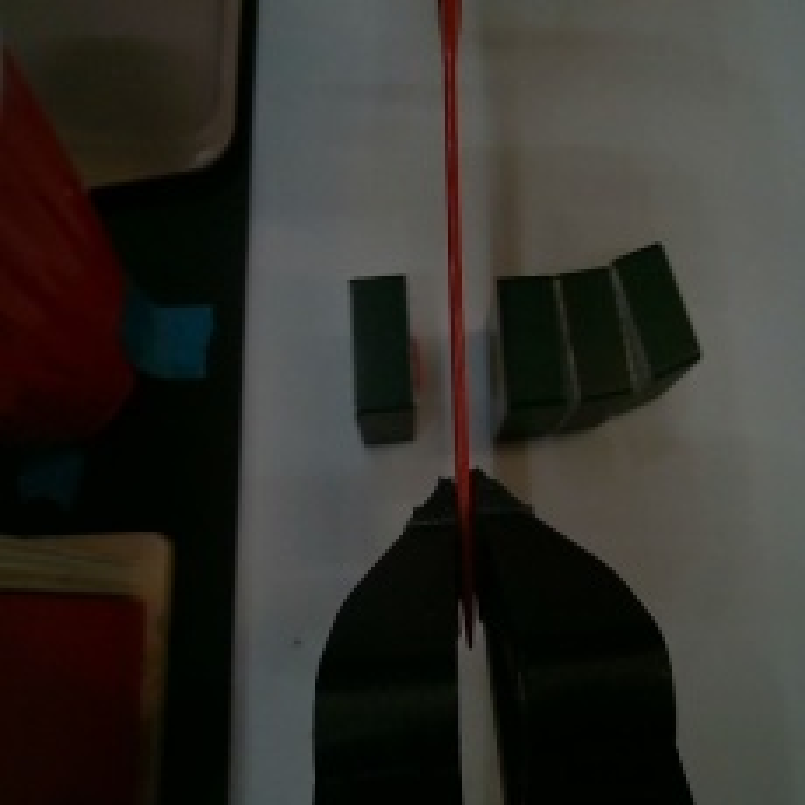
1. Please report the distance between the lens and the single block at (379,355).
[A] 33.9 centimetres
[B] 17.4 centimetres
B
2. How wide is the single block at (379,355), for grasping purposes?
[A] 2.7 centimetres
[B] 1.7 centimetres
B
